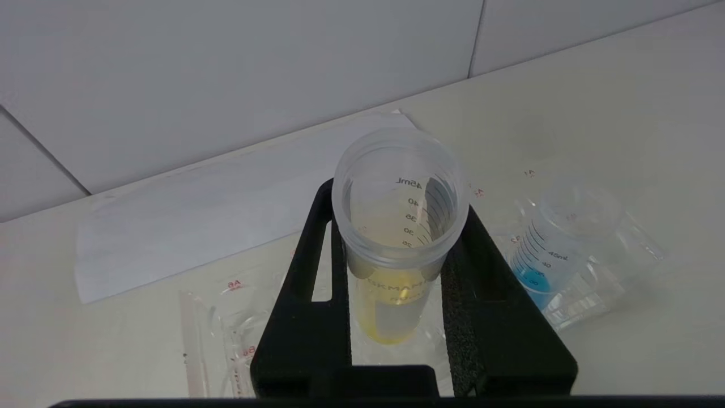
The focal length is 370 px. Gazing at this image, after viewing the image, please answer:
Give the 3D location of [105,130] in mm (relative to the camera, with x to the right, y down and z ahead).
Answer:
(-205, -58, 293)

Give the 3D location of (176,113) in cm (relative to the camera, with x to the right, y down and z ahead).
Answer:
(-15.4, -7.4, 30.6)

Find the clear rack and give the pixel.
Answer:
[589,294]

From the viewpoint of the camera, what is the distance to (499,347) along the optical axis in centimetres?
6.7

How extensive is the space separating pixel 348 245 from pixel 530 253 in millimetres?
107

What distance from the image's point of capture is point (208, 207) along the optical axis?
0.308 metres

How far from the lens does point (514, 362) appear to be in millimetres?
64

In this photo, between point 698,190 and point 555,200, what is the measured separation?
24.2 cm

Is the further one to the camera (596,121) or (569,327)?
(596,121)

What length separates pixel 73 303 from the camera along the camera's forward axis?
0.865 feet

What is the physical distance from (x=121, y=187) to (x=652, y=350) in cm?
42.8

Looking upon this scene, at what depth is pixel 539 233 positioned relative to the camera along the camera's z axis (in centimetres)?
15.5

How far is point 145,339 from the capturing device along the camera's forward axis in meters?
0.245

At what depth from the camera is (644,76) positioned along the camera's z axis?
15.39 inches

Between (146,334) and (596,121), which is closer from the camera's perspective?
(146,334)

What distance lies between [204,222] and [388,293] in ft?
0.766

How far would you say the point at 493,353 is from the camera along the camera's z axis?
66mm

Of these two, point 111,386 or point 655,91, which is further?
point 655,91
